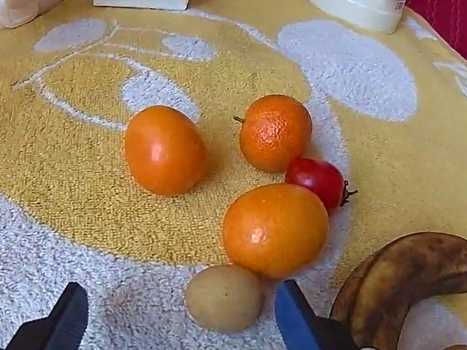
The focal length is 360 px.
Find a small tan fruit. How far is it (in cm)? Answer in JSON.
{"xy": [223, 297], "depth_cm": 11.6}
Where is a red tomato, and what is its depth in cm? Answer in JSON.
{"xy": [317, 180], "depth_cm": 15.1}
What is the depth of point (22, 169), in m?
0.17
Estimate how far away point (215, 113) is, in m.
0.21
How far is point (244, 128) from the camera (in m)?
0.17
